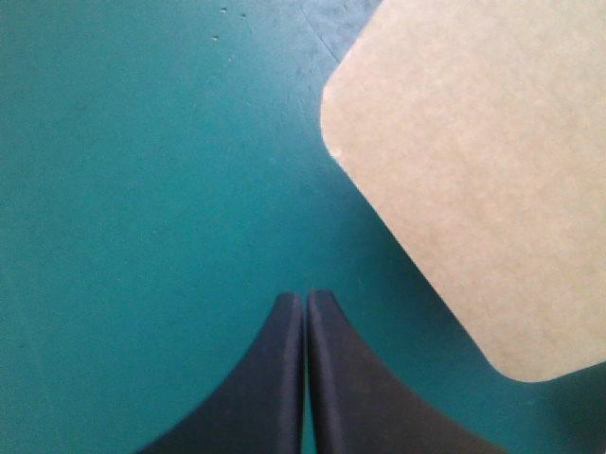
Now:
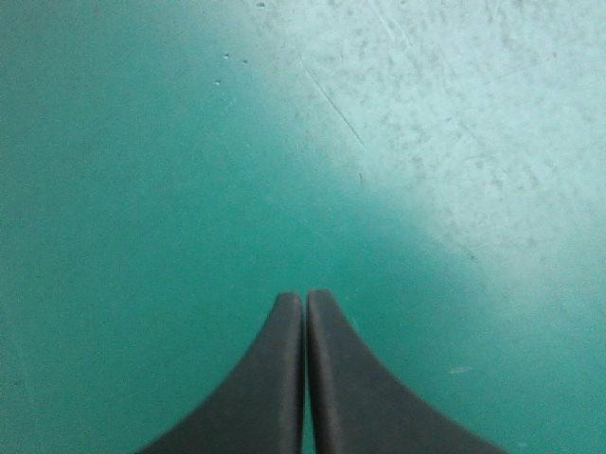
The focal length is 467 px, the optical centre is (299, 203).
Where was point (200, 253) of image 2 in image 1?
[201, 215]
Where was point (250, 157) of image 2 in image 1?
[250, 116]
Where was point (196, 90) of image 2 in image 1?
[194, 46]
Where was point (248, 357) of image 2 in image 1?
on the gripper
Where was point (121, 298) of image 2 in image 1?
[123, 259]
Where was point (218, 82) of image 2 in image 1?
[216, 38]
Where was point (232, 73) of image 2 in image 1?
[231, 27]
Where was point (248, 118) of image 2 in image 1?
[248, 75]
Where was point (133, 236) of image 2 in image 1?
[134, 198]
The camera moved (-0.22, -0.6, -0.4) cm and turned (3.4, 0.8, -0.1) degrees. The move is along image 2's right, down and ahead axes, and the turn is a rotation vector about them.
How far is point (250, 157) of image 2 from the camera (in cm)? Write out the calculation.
In image 1: (250, 116)
Lens distortion: small
Corrected for the turn = (250, 116) rotated by (-3.4, -0.8, 0.1) degrees = (244, 144)
Disparity in y = 144 - 157 = -13 px
Pixels from centre = 144 - 203 = -59 px
Depth = (focal length * move down - pixels from centre * move ahead) / disparity = (467 * (-0.6) - (-59) * (-0.4)) / (-13) = (-280.2 - 23.6) / (-13) = -303.8 / (-13) = 23.4 cm
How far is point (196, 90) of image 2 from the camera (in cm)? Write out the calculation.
In image 1: (194, 46)
Lens distortion: small
Corrected for the turn = (194, 46) rotated by (-3.4, -0.8, 0.1) degrees = (189, 76)
Disparity in y = 76 - 90 = -14 px
Pixels from centre = 76 - 203 = -127 px
Depth = (focal length * move down - pixels from centre * move ahead) / disparity = (467 * (-0.6) - (-127) * (-0.4)) / (-14) = (-280.2 - 50.8) / (-14) = -331 / (-14) = 23.6 cm
